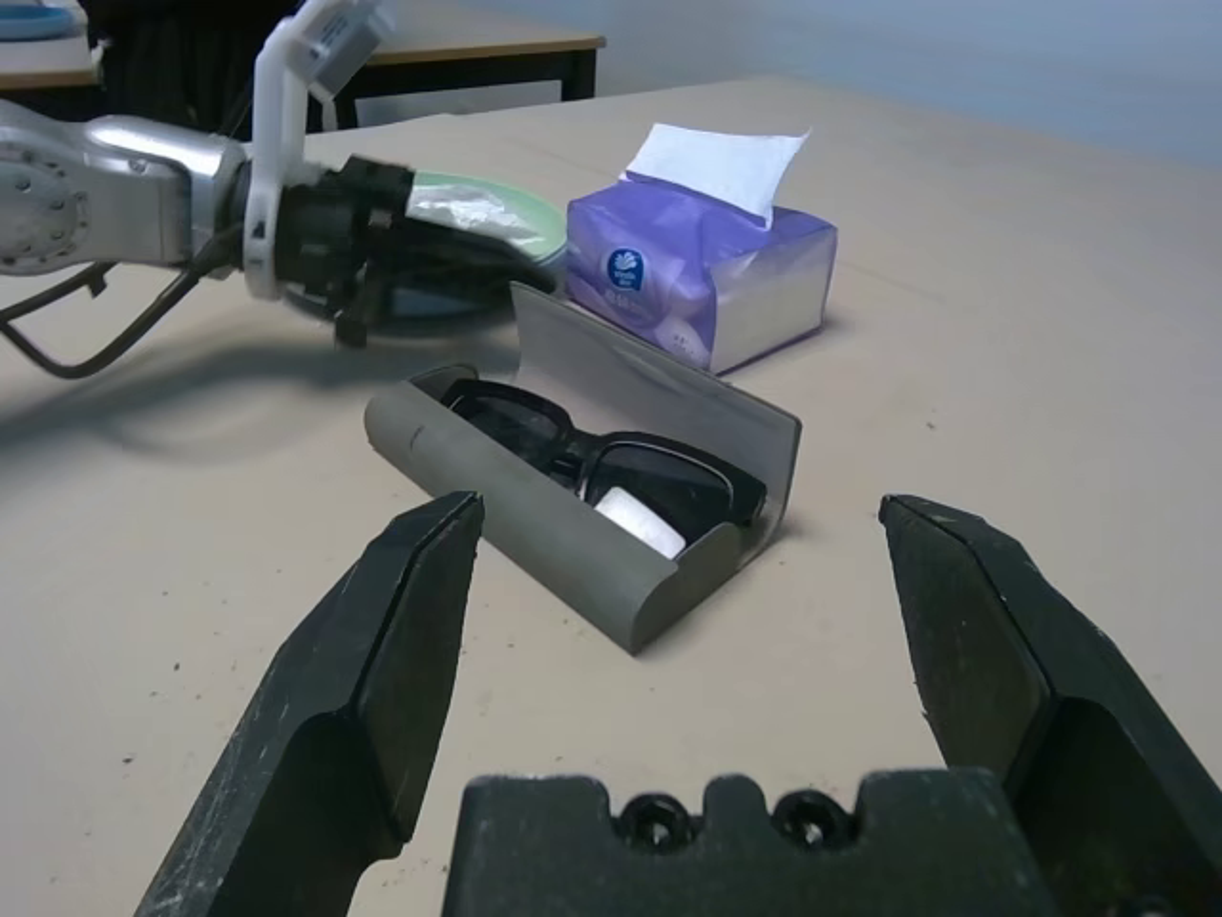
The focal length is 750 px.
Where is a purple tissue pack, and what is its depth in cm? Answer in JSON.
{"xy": [676, 266], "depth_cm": 36.7}
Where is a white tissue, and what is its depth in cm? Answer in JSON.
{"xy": [736, 170], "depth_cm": 38.7}
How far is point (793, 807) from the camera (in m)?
0.060
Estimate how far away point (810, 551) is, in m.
0.275
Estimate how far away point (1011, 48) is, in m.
1.310
